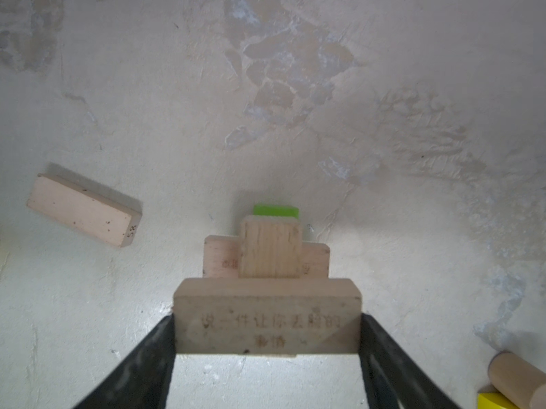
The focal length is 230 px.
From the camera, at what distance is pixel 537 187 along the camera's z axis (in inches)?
7.24

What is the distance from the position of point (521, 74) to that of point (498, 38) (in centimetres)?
3.1

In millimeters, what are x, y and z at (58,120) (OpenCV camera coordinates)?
(-168, -61, 175)

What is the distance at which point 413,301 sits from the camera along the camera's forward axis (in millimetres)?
185

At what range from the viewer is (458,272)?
18.5cm

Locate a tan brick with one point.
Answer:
(266, 301)

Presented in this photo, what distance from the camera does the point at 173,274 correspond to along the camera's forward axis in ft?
0.59

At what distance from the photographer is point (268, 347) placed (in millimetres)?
93

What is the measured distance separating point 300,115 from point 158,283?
16.6 centimetres

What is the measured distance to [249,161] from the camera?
7.03 inches

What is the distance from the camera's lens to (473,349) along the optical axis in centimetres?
18.7

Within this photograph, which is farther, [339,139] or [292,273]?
[339,139]

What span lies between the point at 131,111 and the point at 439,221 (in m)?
0.25

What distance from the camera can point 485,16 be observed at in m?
0.18

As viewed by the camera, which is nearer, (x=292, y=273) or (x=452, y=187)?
(x=292, y=273)

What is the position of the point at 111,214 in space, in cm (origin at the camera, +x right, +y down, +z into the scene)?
(-11.7, 0.7, 16.4)

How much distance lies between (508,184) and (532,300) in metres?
0.09
